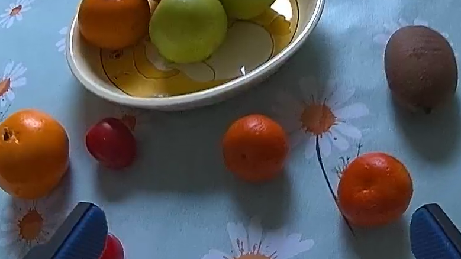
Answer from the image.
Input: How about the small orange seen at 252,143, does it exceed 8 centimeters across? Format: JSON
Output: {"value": false}
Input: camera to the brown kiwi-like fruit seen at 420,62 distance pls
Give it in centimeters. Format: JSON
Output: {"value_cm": 19.8}
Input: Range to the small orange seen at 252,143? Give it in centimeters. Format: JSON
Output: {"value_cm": 18.7}
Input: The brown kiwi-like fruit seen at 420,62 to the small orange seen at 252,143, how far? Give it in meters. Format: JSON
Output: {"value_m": 0.108}
